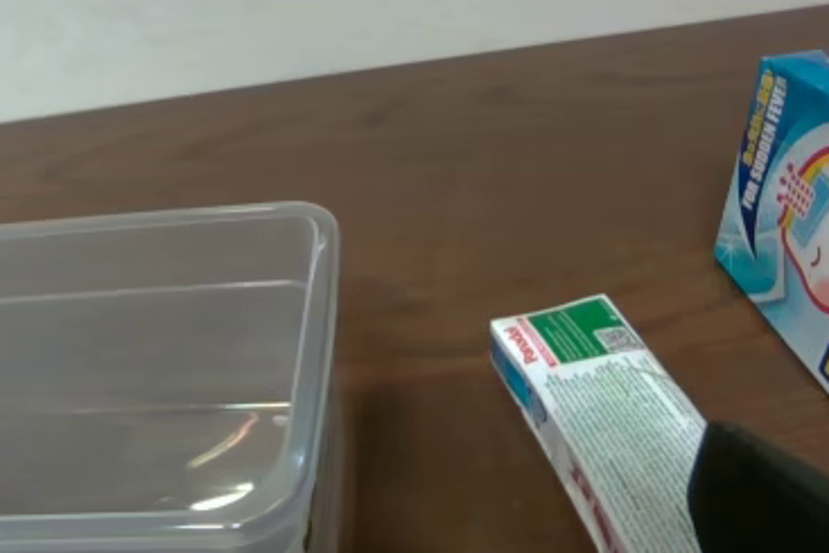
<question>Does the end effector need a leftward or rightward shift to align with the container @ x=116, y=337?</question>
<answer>Left</answer>
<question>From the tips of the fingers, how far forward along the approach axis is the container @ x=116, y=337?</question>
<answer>18.0 centimetres</answer>
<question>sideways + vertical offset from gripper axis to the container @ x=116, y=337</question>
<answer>Left 8.8 centimetres / down 10.2 centimetres</answer>
